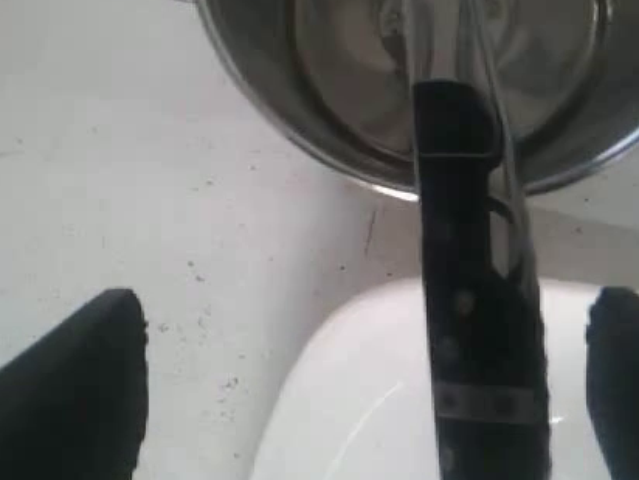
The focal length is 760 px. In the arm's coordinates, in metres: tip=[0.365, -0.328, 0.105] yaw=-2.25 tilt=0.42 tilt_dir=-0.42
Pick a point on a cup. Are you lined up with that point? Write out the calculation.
Cup: pixel (329, 3)
Spot straight below the gripper: (387, 299)
Error right in the picture: about -0.016 m
Error up in the picture: about 0.069 m
Picture right, in the arm's axes = (cos(yaw), sin(yaw)) = (cos(-2.25), sin(-2.25)) = (-0.628, -0.778)
Picture up, in the arm's axes = (-sin(yaw), cos(yaw)) = (0.778, -0.628)
Move = error right * picture right + error up * picture up = -0.016 * (-0.628, -0.778) + 0.069 * (0.778, -0.628) = (0.064, -0.031) m
New position = tip + move = (0.365, -0.328) + (0.064, -0.031) = (0.429, -0.359) m
Distance to move = sqrt(0.064^2 + (-0.031)^2) = 0.071 m
Lined up (within 0.02 m)? 0.071 >= 0.02, so no
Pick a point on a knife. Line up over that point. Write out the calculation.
Knife: pixel (472, 269)
Spot straight below the gripper: (387, 299)
Error right in the picture: about 0.016 m
Error up in the picture: about 0.014 m
Picture right, in the arm's axes = (cos(yaw), sin(yaw)) = (cos(-2.25), sin(-2.25)) = (-0.628, -0.778)
Picture up, in the arm's axes = (-sin(yaw), cos(yaw)) = (0.778, -0.628)
Move = error right * picture right + error up * picture up = 0.016 * (-0.628, -0.778) + 0.014 * (0.778, -0.628) = (0.001, -0.021) m
New position = tip + move = (0.365, -0.328) + (0.001, -0.021) = (0.366, -0.349) m
Distance to move = sqrt(0.001^2 + (-0.021)^2) = 0.021 m
Already lined up (within 0.02 m)? 0.021 >= 0.02, so no
